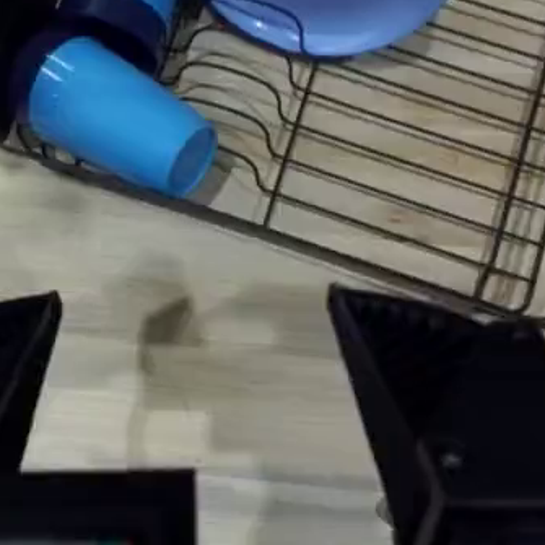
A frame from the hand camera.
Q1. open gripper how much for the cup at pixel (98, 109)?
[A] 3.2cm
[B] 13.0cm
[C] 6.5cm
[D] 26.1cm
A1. C

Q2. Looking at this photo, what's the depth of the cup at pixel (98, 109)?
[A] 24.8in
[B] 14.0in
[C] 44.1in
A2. B

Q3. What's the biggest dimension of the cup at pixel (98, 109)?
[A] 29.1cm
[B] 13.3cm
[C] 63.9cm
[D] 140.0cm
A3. B

